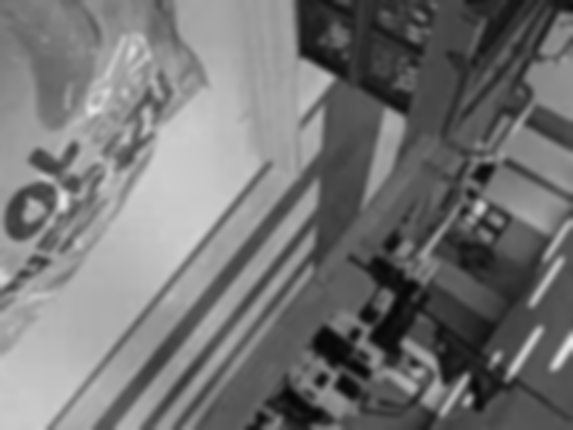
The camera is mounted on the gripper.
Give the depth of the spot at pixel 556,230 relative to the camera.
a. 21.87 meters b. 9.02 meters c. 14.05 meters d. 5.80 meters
c

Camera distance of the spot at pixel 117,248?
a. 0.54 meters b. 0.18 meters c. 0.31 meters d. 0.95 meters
a

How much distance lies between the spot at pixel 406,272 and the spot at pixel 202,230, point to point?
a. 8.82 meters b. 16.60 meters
a

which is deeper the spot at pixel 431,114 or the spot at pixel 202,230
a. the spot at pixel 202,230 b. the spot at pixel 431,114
a

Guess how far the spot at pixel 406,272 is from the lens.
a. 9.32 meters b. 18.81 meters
a

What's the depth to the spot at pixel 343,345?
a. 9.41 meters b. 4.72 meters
a

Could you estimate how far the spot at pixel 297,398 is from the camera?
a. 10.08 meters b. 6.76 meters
a

